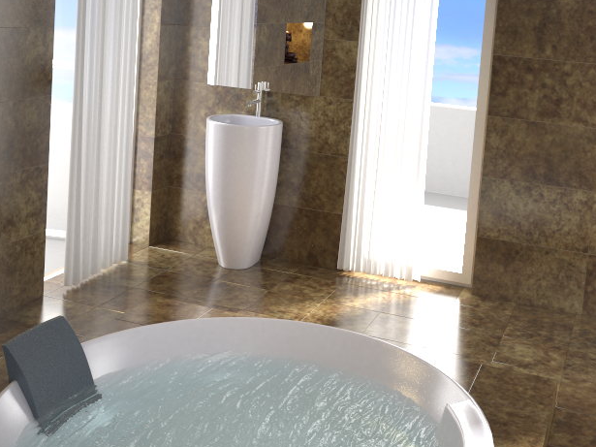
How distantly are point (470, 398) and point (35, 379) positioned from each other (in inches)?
64.1

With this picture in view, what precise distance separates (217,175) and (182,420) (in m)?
1.96

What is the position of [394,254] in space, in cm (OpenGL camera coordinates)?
(58, -18, -512)

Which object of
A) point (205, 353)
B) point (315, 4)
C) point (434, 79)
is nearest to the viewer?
point (205, 353)

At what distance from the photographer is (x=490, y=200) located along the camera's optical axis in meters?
4.85

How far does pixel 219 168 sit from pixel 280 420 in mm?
1979

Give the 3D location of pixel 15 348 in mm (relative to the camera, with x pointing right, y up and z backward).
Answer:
(-1036, -443, -3326)

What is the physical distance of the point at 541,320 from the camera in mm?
4701

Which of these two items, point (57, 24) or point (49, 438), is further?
point (57, 24)

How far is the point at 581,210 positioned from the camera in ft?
15.3

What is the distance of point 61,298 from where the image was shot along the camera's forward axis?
184 inches

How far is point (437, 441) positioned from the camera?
10.8 feet

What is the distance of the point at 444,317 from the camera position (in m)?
4.68

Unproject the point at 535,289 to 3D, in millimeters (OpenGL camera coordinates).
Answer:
(1370, -376, -4879)

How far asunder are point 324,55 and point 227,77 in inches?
26.6

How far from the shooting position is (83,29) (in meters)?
4.45

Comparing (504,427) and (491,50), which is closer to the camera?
(504,427)

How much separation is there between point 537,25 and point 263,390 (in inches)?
97.3

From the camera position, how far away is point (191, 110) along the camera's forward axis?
548 cm

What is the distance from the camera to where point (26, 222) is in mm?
4449

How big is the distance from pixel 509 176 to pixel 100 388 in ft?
8.21

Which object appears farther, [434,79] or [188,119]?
[434,79]

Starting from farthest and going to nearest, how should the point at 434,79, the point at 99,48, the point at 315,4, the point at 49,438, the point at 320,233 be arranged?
the point at 434,79
the point at 320,233
the point at 315,4
the point at 99,48
the point at 49,438
